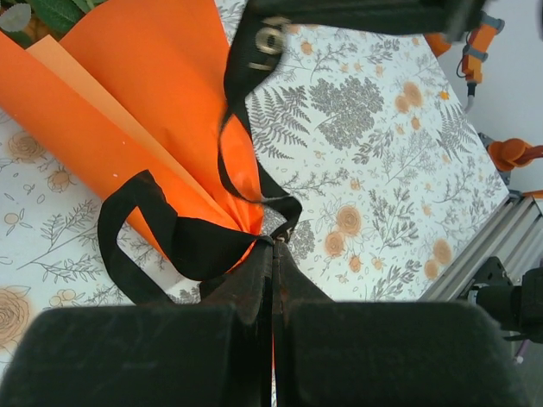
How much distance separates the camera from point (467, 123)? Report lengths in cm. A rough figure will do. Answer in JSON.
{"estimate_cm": 63}
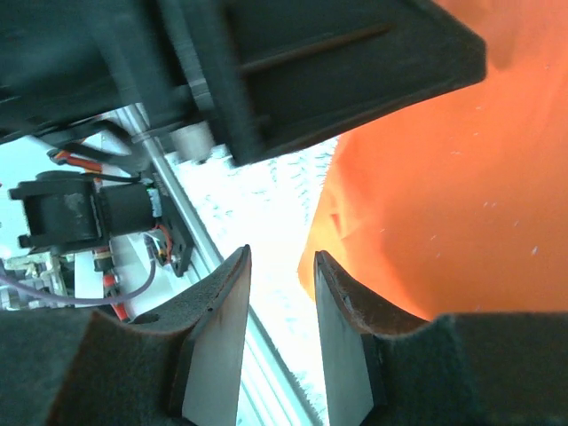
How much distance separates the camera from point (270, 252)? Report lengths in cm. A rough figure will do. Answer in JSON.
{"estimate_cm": 26}
